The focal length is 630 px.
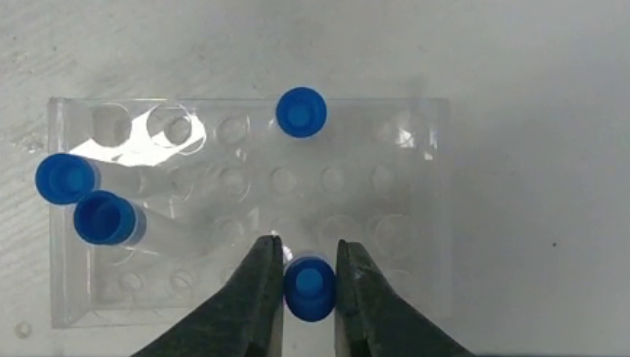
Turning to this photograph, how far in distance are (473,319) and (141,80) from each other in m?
0.160

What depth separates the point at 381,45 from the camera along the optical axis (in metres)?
0.247

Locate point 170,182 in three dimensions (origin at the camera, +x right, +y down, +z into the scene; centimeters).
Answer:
(-5.3, 0.1, 23.3)

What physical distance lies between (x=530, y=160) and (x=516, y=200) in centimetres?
1.7

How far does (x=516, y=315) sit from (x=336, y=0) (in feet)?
0.473

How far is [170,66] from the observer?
24.0cm

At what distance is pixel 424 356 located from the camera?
8.0 centimetres

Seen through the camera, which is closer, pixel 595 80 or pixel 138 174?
pixel 138 174

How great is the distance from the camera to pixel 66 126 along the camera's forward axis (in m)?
0.236

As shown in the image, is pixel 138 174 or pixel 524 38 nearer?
pixel 138 174

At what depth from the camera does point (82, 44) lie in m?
0.237

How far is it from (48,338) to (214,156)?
93mm

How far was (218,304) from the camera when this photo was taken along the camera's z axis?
10.1cm

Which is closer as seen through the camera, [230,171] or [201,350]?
[201,350]

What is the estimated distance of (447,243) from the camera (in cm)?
24.9

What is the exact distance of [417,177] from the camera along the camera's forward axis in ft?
0.812

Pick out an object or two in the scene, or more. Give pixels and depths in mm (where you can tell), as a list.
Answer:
- clear holed rack [394, 192]
- blue-capped vial [308, 288]: 131 mm

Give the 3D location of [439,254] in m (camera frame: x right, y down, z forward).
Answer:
(0.049, 0.030, 0.249)
